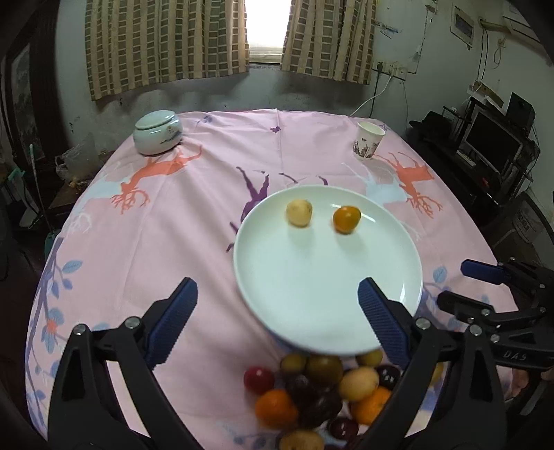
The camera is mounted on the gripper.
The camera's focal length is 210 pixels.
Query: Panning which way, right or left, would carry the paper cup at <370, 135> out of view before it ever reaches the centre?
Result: left
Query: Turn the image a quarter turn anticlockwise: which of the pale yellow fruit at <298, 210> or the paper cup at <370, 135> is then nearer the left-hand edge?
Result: the paper cup
